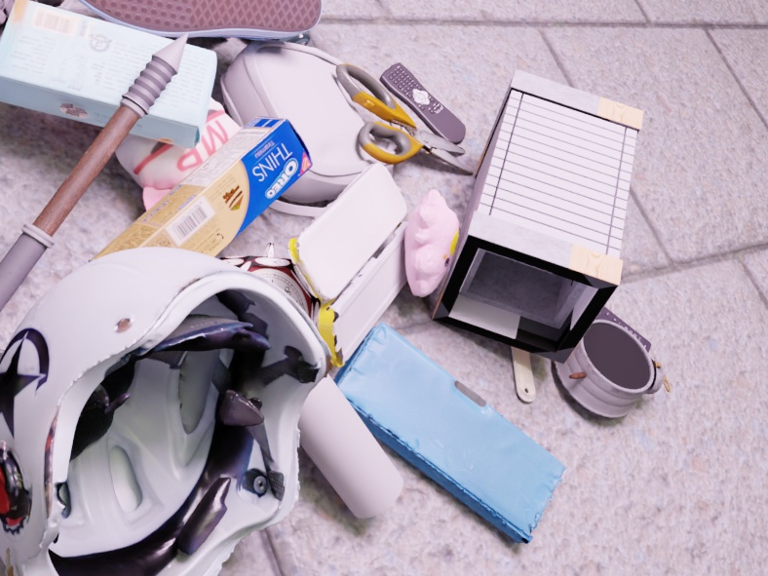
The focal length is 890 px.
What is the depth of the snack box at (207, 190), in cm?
77.5
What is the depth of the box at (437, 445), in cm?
83.0
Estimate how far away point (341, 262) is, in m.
0.81
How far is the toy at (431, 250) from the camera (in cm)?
87.7
